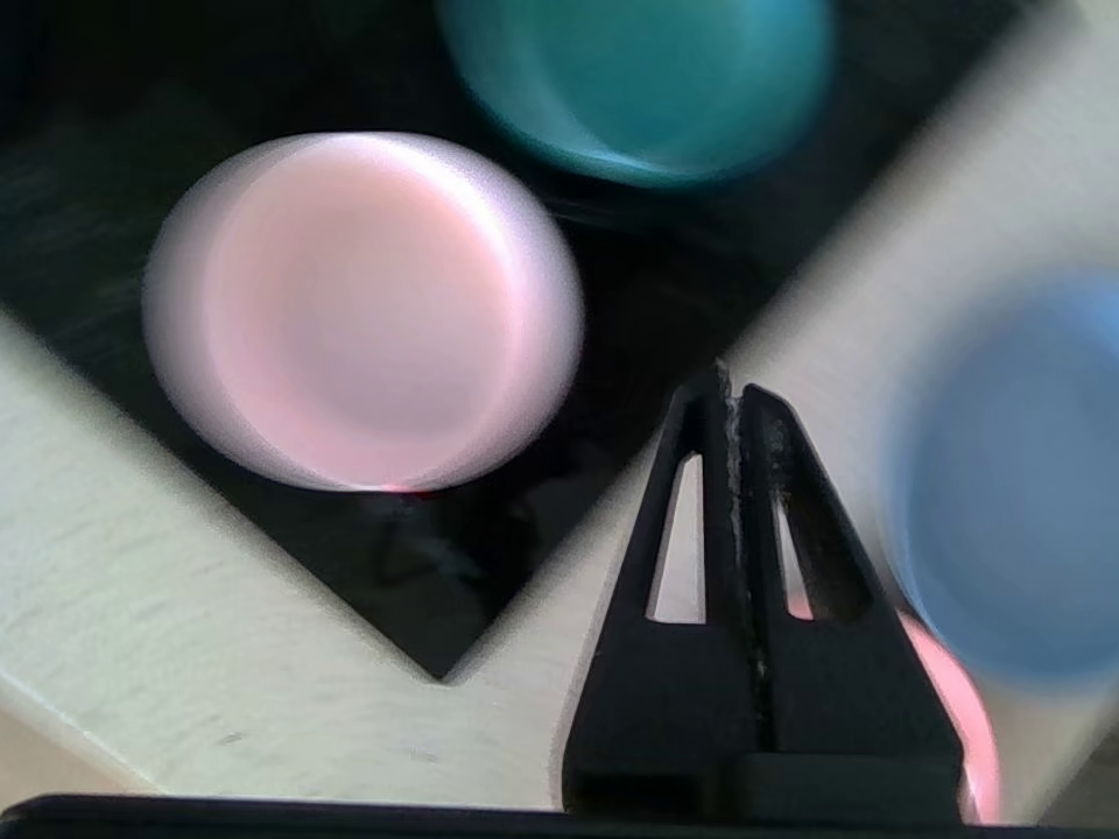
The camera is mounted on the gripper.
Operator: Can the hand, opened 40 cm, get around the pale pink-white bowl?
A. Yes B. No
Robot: A. Yes
